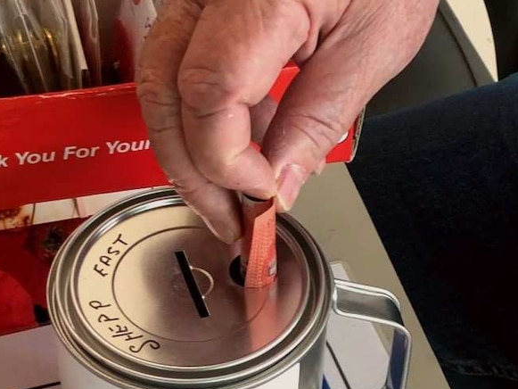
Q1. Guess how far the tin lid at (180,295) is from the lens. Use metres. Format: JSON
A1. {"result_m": 0.513}

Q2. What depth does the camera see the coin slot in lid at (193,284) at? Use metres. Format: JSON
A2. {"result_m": 0.519}

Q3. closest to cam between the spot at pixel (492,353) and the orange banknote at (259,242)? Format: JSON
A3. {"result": "orange banknote at (259,242)"}

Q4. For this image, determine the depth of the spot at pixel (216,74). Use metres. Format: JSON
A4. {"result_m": 0.506}

